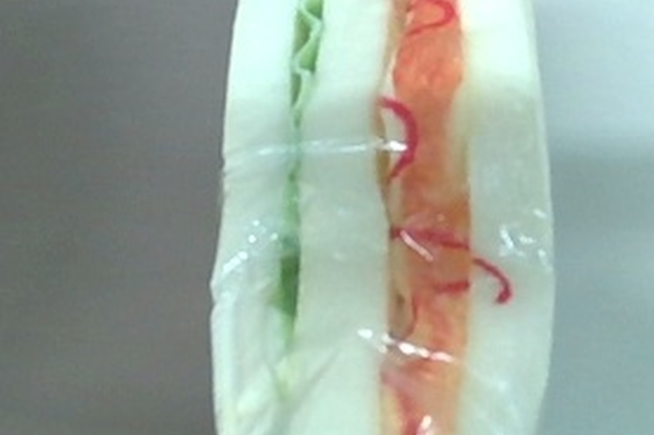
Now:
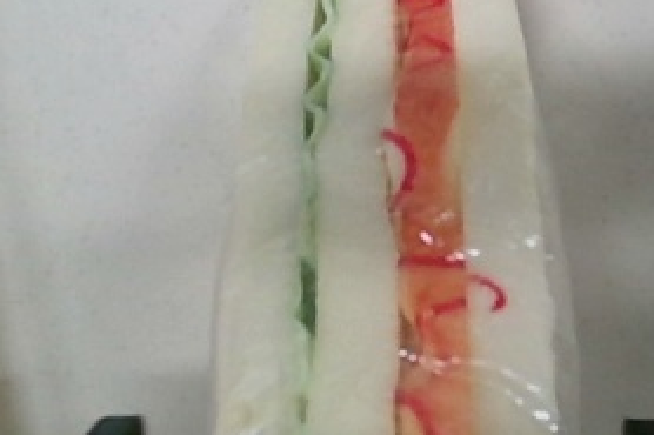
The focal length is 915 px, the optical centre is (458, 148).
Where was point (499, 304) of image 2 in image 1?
moved
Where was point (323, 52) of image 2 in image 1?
moved
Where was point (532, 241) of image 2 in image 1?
moved
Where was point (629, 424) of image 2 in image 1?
on the gripper
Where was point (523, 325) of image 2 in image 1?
moved
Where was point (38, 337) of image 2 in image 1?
hidden
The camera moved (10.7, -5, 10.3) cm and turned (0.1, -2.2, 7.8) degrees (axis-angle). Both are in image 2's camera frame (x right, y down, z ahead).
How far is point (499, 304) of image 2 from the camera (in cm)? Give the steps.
Same point in image 1: it moved, so can't triangulate
Depth ≈ 12.3 cm
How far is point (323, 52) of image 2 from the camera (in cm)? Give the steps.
Same point in image 1: it moved, so can't triangulate
Depth ≈ 15.7 cm
